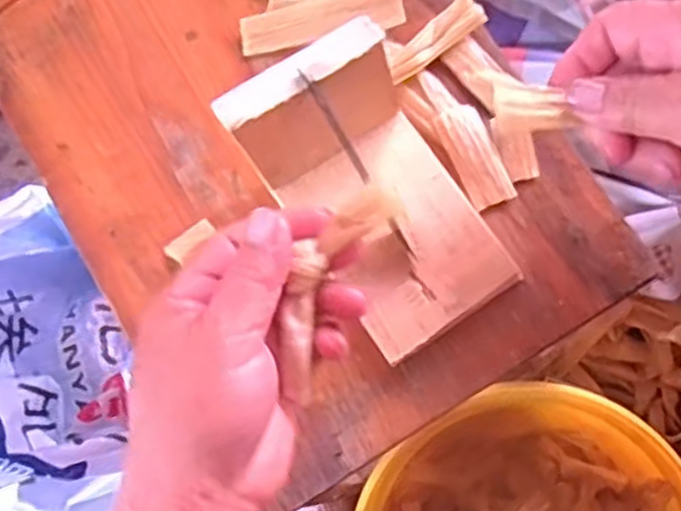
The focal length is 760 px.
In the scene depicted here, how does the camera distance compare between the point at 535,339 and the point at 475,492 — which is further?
the point at 475,492

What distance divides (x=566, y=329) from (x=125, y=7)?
0.294 metres

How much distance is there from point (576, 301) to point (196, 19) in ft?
0.828

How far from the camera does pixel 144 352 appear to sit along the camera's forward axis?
0.295 meters

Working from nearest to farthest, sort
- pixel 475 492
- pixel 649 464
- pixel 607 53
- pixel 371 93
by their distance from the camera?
pixel 607 53 → pixel 371 93 → pixel 649 464 → pixel 475 492

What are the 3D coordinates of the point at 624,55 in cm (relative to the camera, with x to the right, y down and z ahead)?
(11.8, -8.2, 30.9)

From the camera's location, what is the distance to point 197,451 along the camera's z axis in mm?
274

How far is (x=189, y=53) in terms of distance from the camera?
16.80 inches

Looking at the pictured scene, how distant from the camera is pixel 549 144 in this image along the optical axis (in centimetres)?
37.8

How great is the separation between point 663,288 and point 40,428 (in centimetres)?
50.1

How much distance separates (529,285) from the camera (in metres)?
0.362

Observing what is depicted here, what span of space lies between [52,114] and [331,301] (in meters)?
0.206

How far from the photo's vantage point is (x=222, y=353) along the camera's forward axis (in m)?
0.280

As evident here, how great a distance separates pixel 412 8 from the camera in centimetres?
41.1

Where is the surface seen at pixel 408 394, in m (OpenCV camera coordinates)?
(0.033, 0.067, 0.358)

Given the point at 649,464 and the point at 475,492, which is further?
the point at 475,492

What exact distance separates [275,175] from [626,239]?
0.567ft

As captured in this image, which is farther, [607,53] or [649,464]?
[649,464]

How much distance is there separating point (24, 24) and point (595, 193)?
0.319 m

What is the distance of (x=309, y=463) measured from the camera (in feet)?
1.168

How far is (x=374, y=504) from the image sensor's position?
0.562 m

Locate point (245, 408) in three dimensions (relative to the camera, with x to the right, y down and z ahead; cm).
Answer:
(-3.4, 5.6, 28.1)

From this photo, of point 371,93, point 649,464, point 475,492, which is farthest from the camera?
point 475,492
